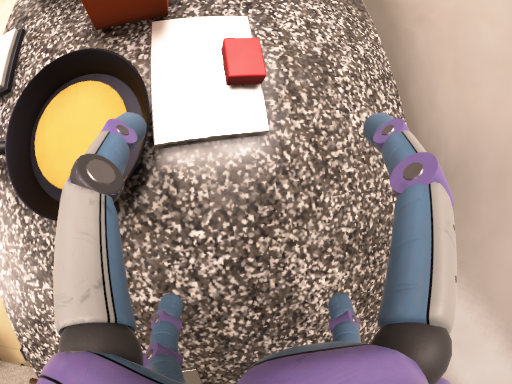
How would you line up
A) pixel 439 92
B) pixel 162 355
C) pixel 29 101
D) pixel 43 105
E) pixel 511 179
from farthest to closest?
1. pixel 439 92
2. pixel 511 179
3. pixel 43 105
4. pixel 29 101
5. pixel 162 355

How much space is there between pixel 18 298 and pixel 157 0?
1.350ft

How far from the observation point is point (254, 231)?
0.844 ft

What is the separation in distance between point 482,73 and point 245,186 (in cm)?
56.3

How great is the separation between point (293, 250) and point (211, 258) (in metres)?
0.093

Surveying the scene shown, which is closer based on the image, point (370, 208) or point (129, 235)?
point (129, 235)

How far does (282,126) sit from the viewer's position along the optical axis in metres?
0.268

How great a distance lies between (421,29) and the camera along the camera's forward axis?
1.388 feet

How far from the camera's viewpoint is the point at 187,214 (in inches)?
9.49

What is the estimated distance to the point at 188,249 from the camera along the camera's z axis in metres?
0.240

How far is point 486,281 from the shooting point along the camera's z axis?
0.359m

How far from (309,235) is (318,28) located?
11.49 inches

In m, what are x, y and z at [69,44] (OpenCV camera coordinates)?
(-0.244, -0.193, 0.205)

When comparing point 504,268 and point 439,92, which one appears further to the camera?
point 439,92

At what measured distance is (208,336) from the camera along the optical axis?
0.789ft

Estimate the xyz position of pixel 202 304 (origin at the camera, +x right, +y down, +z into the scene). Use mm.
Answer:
(-59, 124, 241)

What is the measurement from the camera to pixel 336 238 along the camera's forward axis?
28.1cm

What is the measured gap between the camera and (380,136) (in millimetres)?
110

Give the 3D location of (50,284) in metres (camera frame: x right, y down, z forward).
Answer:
(-0.244, 0.110, 0.197)

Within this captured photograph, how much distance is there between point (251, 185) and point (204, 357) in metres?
0.215

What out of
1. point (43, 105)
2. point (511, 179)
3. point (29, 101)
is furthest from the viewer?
point (511, 179)

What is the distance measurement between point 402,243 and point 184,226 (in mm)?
215

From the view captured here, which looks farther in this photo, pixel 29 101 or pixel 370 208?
pixel 370 208
